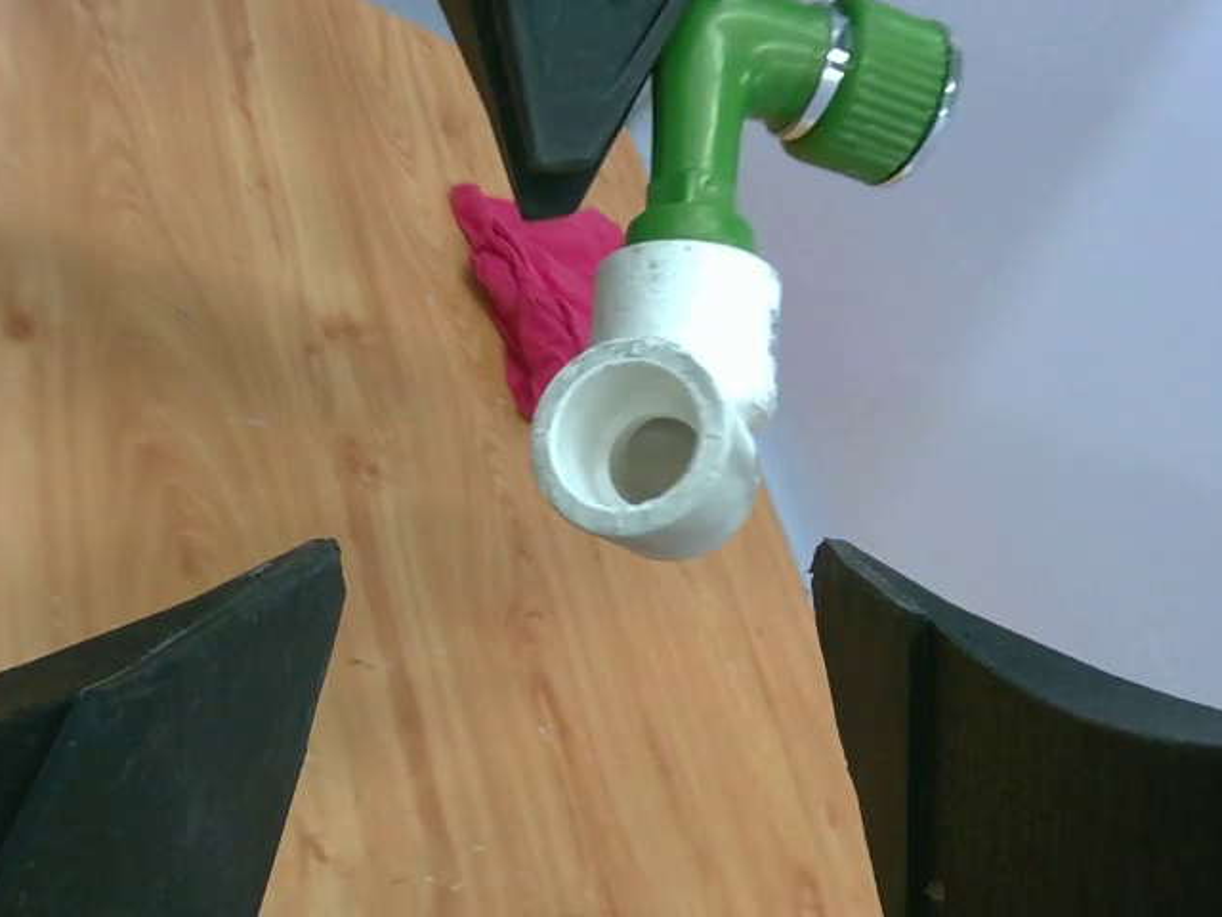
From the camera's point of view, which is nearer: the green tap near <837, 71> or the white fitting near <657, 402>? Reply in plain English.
From the camera's viewpoint, the closer of the green tap near <837, 71> and the white fitting near <657, 402> is the white fitting.
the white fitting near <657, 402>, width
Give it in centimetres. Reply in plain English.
A gripper closing on the white fitting near <657, 402> needs an opening of about 4.1 cm.
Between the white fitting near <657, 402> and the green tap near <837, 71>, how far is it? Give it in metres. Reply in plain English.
The direct distance between the green tap near <837, 71> and the white fitting near <657, 402> works out to 0.091 m.
